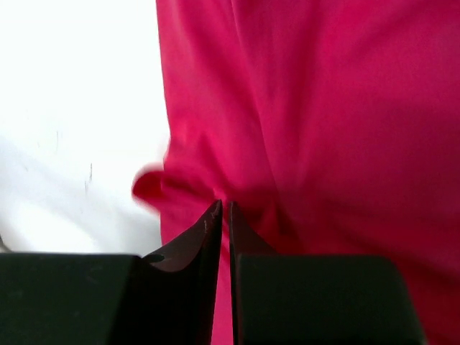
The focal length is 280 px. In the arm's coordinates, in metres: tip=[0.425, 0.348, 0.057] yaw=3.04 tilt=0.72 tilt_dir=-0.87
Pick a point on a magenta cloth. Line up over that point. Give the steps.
Magenta cloth: pixel (324, 107)
Spot straight below the gripper: (241, 194)
Error right in the picture ≈ 0.041 m
Error up in the picture ≈ 0.053 m
Picture right, in the arm's axes = (cos(yaw), sin(yaw)) = (cos(3.04), sin(3.04)) = (-0.995, 0.101)
Picture up, in the arm's axes = (-sin(yaw), cos(yaw)) = (-0.101, -0.995)
Move = error right * picture right + error up * picture up = 0.041 * (-0.995, 0.101) + 0.053 * (-0.101, -0.995) = (-0.046, -0.049) m
New position = tip + move = (0.425, 0.348) + (-0.046, -0.049) = (0.379, 0.299) m
Distance to move = sqrt((-0.046)^2 + (-0.049)^2) = 0.067 m
Already lined up (within 0.02 m)? 0.067 >= 0.02, so no
